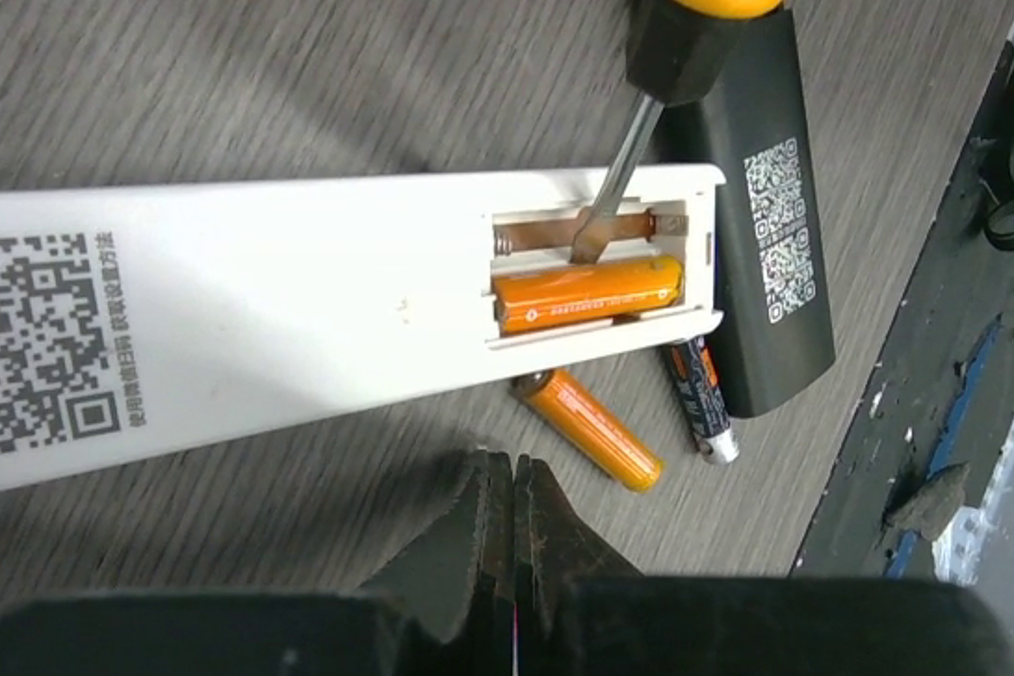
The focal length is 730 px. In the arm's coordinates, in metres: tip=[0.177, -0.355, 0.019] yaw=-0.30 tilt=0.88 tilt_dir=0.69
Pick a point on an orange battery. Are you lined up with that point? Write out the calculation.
Orange battery: at (552, 394)
Where the gripper would land, going straight down: (496, 461)
Error right in the image ≈ 0.008 m
Error up in the image ≈ 0.015 m
Image right, in the arm's axes = (cos(yaw), sin(yaw)) = (cos(-0.30), sin(-0.30)) = (0.955, -0.296)
Image up, in the arm's axes = (-sin(yaw), cos(yaw)) = (0.296, 0.955)
Move = error right × image right + error up × image up = 0.008 × (0.955, -0.296) + 0.015 × (0.296, 0.955) = (0.012, 0.012) m
Target = tip + move = (0.177, -0.355) + (0.012, 0.012) = (0.189, -0.343) m
Distance to move = √(0.012² + 0.012²) = 0.017 m
Lined up (within 0.02 m)? 0.017 < 0.02, so yes
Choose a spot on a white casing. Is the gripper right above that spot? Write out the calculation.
White casing: at (292, 301)
Where the gripper would land, going straight down: (496, 461)
Error right in the image ≈ -0.048 m
Error up in the image ≈ 0.036 m
Image right, in the arm's axes = (cos(yaw), sin(yaw)) = (cos(-0.30), sin(-0.30)) = (0.955, -0.296)
Image up, in the arm's axes = (-sin(yaw), cos(yaw)) = (0.296, 0.955)
Move = error right × image right + error up × image up = -0.048 × (0.955, -0.296) + 0.036 × (0.296, 0.955) = (-0.035, 0.049) m
Target = tip + move = (0.177, -0.355) + (-0.035, 0.049) = (0.142, -0.306) m
Distance to move = √((-0.035)² + 0.049²) = 0.060 m
Lined up (within 0.02 m)? 0.060 ≥ 0.02, so no
